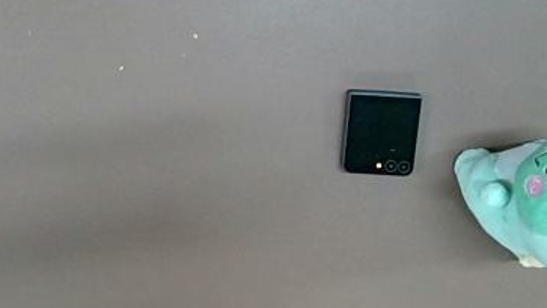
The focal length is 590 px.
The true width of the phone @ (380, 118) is 2.8 inches.
